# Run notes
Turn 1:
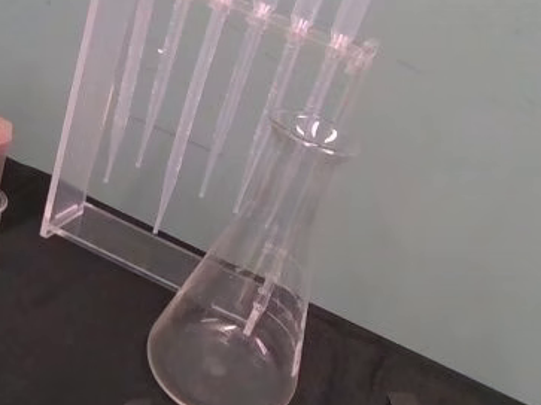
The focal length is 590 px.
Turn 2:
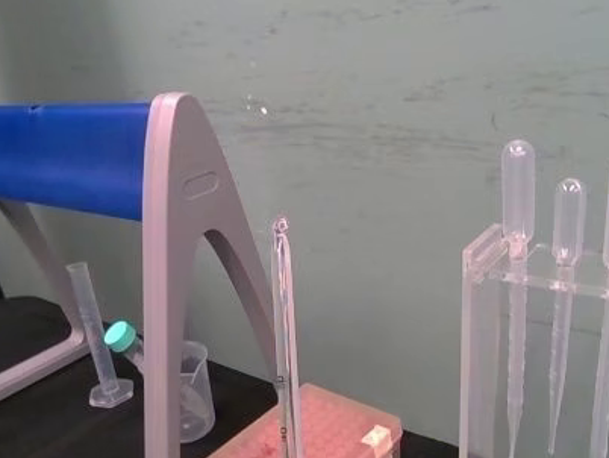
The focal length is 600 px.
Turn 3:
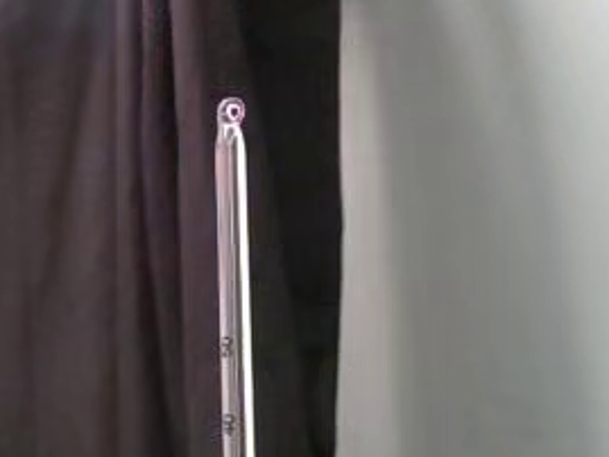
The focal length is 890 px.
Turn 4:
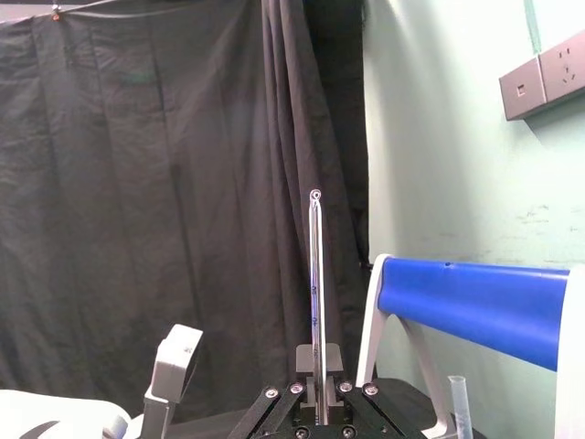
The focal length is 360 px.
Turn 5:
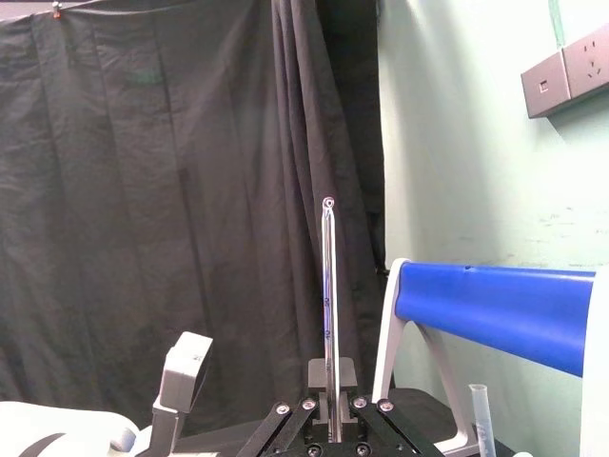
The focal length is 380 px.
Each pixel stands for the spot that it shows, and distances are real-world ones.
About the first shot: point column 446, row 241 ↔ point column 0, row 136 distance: 461 millimeters
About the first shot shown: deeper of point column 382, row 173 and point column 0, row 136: point column 382, row 173
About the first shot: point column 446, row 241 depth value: 644 millimeters
